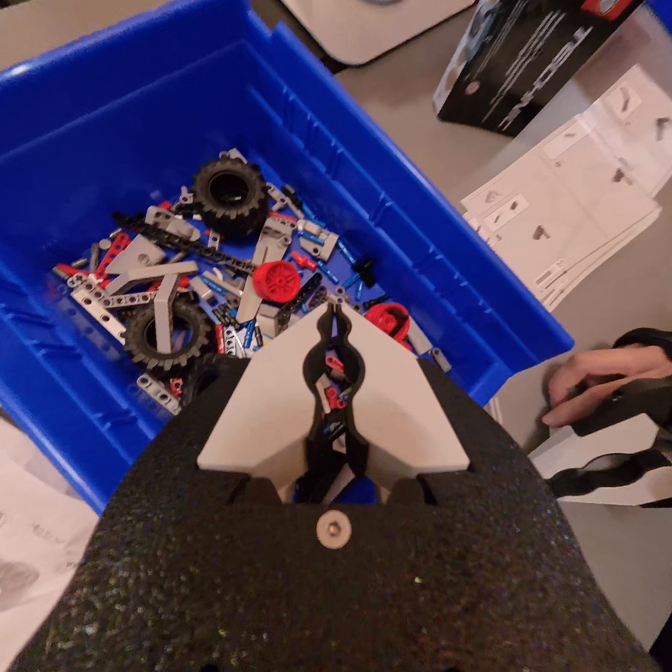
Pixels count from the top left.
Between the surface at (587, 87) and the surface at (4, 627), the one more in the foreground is the surface at (4, 627).
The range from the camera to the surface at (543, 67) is 243 mm.
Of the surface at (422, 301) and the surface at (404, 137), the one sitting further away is the surface at (404, 137).
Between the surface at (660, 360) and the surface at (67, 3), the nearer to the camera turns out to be the surface at (660, 360).
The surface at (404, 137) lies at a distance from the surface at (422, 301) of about 187 mm.
